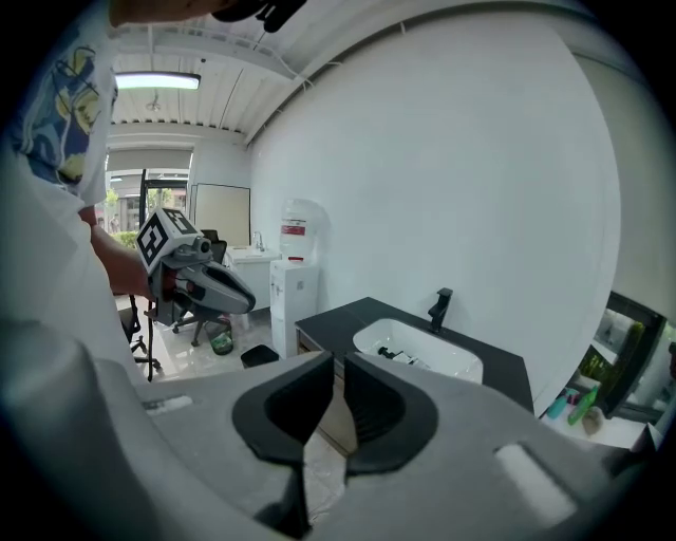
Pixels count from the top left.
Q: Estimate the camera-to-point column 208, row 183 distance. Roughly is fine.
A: 7 feet
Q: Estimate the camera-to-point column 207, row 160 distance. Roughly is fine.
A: 6 feet
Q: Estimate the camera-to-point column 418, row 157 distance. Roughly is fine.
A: 2 feet
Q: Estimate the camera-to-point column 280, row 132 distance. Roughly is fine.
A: 5 feet
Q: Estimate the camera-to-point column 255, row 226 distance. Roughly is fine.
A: 7 feet
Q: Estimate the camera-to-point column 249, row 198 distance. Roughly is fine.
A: 8 feet
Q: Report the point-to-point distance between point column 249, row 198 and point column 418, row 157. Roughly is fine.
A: 9 feet
